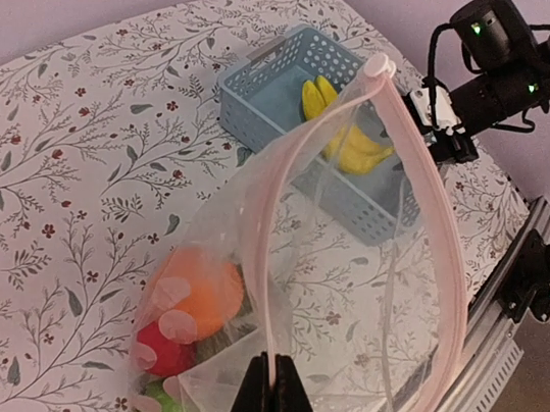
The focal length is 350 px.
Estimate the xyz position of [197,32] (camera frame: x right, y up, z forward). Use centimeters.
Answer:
(-13.3, 29.7, 53.5)

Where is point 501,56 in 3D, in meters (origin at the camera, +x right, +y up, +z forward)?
(0.221, 0.142, 0.267)

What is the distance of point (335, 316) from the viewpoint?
376 mm

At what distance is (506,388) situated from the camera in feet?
1.312

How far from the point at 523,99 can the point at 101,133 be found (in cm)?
50.3

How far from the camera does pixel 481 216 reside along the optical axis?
521mm

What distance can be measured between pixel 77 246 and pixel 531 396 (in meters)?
0.695

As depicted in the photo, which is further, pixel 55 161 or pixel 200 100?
pixel 200 100

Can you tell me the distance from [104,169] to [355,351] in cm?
36.9

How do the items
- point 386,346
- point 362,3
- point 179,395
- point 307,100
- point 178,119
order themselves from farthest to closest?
point 362,3
point 307,100
point 178,119
point 386,346
point 179,395

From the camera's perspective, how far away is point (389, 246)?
0.412 meters

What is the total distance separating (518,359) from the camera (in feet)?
1.395

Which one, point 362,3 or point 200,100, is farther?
point 362,3

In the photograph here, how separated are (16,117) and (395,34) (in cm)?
76.4

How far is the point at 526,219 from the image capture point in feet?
1.822

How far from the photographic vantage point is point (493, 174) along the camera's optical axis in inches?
22.70

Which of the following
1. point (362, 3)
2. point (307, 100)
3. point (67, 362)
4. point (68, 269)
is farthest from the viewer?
point (362, 3)

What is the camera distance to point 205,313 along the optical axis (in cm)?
25.7

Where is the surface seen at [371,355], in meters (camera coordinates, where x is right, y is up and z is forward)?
(0.112, -0.173, 0.367)

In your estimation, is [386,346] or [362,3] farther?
[362,3]

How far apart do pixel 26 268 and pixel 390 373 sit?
0.438m

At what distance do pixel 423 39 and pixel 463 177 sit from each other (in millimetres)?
330

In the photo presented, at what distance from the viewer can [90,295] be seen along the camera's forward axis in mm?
332
